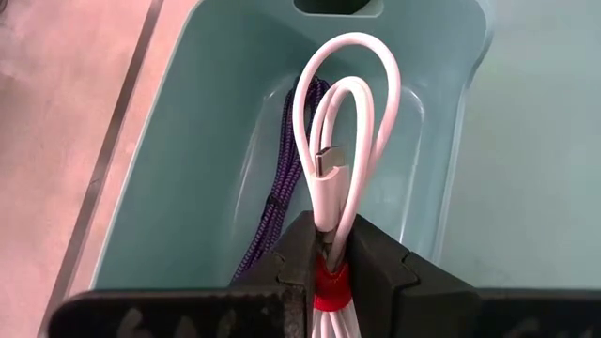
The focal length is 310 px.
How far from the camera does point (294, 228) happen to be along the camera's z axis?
0.090 m

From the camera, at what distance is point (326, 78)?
20.4 cm

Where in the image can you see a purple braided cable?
(282,178)

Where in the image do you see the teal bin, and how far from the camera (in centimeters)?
[169, 188], 16.7 centimeters

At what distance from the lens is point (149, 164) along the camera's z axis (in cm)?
15.5

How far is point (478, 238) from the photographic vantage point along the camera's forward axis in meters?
0.162

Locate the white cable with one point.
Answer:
[347, 113]

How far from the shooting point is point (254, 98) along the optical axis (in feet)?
0.688

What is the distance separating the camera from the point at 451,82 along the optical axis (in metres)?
0.160

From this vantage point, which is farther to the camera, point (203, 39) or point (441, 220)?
point (203, 39)

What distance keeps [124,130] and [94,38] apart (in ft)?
1.931

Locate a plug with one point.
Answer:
(329, 163)

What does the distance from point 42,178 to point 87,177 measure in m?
0.274

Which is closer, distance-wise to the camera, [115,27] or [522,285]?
[522,285]

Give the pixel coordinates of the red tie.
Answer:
(331, 282)

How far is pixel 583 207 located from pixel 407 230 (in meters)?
0.087

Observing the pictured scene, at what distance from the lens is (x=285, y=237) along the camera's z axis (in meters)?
0.084

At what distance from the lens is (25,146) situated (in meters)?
1.492

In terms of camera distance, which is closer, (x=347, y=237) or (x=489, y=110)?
(x=347, y=237)

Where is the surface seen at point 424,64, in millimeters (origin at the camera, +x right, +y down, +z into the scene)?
(71, -63, 176)

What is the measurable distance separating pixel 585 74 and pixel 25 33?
7.897 feet

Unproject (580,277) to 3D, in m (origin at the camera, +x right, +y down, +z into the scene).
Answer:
(0.135, 0.051, 0.147)
